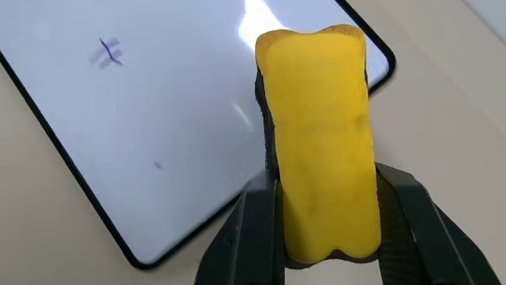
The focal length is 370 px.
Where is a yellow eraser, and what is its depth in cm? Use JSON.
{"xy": [312, 71], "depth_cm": 8.8}
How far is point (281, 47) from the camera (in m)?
0.09
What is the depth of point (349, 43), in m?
0.09
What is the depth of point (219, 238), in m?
0.07
